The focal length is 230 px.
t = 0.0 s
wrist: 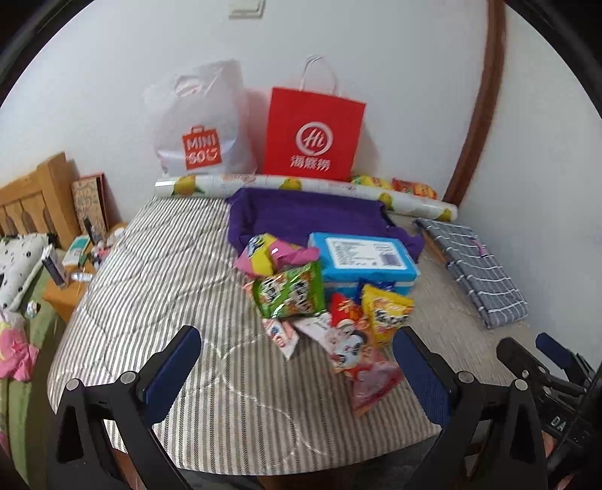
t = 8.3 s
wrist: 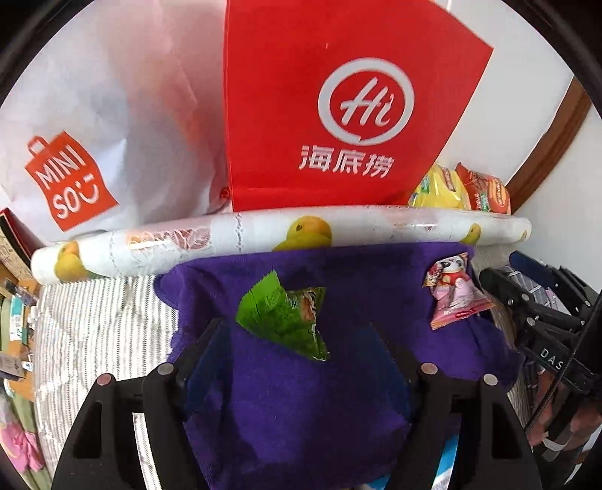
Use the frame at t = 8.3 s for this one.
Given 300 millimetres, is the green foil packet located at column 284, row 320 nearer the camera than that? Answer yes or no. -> yes
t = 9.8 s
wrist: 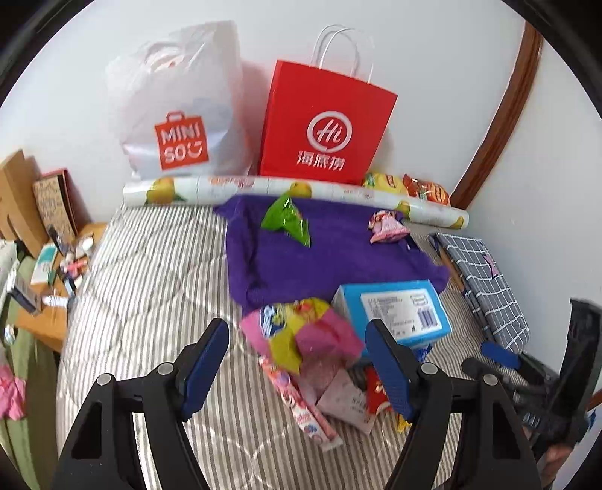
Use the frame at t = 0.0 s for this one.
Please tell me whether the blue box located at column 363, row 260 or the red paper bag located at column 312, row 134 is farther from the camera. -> the red paper bag
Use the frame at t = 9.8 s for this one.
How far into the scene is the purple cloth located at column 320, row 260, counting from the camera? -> 360 millimetres
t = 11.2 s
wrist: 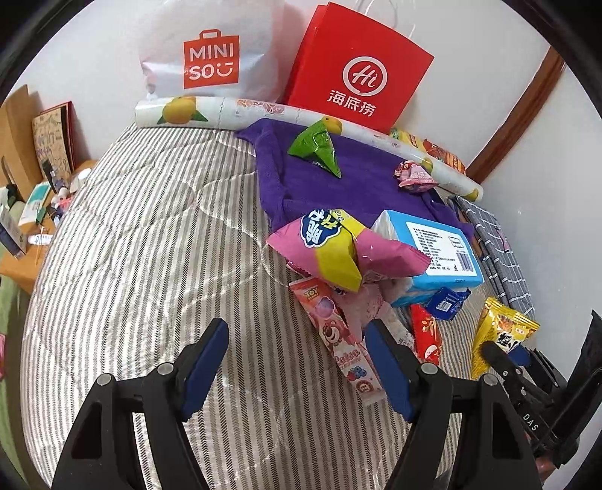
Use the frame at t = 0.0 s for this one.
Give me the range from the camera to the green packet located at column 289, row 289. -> 231 millimetres
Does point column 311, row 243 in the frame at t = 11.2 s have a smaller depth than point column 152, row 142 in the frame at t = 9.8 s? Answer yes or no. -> yes
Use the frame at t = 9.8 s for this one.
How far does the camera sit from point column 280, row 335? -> 197 millimetres
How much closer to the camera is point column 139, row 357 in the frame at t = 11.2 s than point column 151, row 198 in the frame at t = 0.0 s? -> 347 millimetres
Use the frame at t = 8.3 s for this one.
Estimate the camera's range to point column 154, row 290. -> 200 millimetres
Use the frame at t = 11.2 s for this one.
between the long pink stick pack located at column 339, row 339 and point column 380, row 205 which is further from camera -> point column 380, row 205
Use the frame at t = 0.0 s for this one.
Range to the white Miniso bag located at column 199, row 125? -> 408 millimetres
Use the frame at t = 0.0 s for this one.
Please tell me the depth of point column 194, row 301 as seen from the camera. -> 286 millimetres
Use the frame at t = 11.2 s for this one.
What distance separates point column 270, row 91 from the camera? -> 325 millimetres
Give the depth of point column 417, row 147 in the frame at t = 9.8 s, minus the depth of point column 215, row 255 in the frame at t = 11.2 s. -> 333 millimetres
